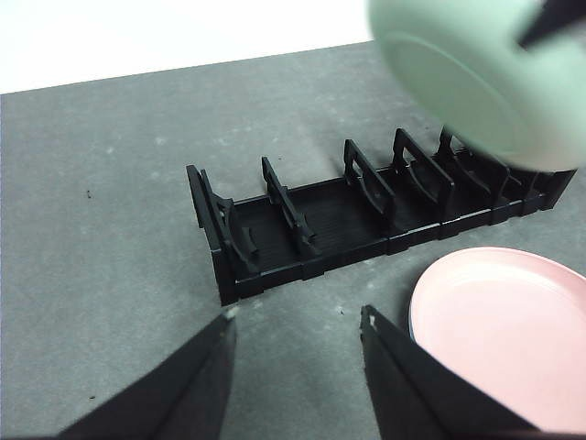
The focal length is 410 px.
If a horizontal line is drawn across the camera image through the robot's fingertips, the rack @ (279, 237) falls above it.
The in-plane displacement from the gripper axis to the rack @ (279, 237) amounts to 2.2 cm to the left and 10.1 cm down.
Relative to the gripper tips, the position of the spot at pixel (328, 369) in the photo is lower.
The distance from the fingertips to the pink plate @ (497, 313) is 32.9 cm.
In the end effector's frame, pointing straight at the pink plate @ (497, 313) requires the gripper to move down.
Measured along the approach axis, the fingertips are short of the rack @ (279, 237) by 30.3 cm.
